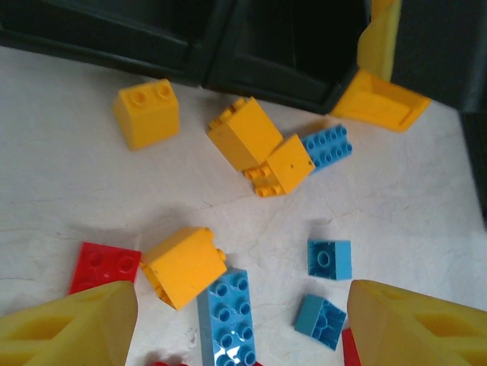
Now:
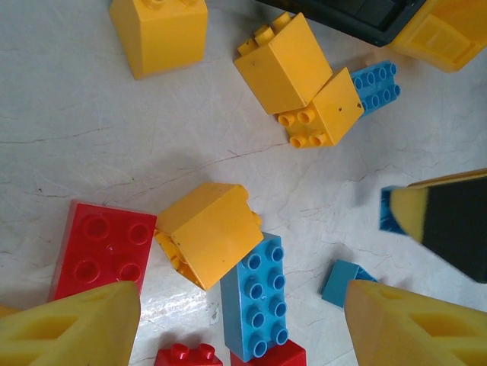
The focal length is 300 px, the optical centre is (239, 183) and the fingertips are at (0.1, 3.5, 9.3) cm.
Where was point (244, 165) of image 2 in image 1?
[217, 213]
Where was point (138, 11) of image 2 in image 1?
[129, 110]
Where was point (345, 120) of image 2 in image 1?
[297, 174]
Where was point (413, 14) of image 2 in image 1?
[343, 92]
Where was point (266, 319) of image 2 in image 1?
[234, 340]
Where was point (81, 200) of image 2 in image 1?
[87, 241]
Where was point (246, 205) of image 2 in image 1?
[211, 243]
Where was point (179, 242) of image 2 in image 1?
[157, 271]
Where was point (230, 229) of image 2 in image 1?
[198, 261]
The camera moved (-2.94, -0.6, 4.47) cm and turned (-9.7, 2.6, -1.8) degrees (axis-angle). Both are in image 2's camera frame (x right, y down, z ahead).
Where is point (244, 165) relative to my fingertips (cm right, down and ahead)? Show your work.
Same point in image 1: (217, 213)
Lens distortion: small
With the camera's turn undone = (217, 213) rotated by (9.7, -2.6, 1.8) degrees = (203, 161)
Shift in x = 203 - 244 = -41 px
Pixels from centre = 203 - 239 = -36 px
Depth = (focal length × move right - pixels from centre × move ahead) / shift = (300 × (-2.94) - (-36) × 4.47) / (-41) = (-882 - (-160.92)) / (-41) = -721.08 / (-41) = 17.6 cm
Right of the camera = (x - centre x) × depth / focal length = (244 - 239) × 17.6 / 300 = 0.3 cm
Down from the camera = (y - centre y) × depth / focal length = (165 - 183) × 17.6 / 300 = -1.1 cm
Offset = (right, down, depth) - fingertips = (0.3, -1.1, 17.6) - (0.1, 3.5, 9.3) = (0.2, -4.6, 8.3) cm
Would the fingertips close on that exact spot? no
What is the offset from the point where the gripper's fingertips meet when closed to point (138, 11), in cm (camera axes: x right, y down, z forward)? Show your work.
Same point in image 1: (129, 110)
Lens distortion: small
With the camera's turn undone = (129, 110) rotated by (9.7, -2.6, 1.8) degrees = (109, 47)
Shift in y = 47 - 11 = 36 px
Pixels from centre = 47 - 183 = -136 px
Depth = (focal length × move down - pixels from centre × move ahead) / shift = (300 × (-0.6) - (-136) × 4.47) / 36 = (-180 - (-607.92)) / 36 = 427.92 / 36 = 11.9 cm
Right of the camera = (x - centre x) × depth / focal length = (138 - 239) × 11.9 / 300 = -4.0 cm
Down from the camera = (y - centre y) × depth / focal length = (11 - 183) × 11.9 / 300 = -6.8 cm
Offset = (right, down, depth) - fingertips = (-4.0, -6.8, 11.9) - (0.1, 3.5, 9.3) = (-4.1, -10.3, 2.6) cm
Would the fingertips close on that exact spot? no
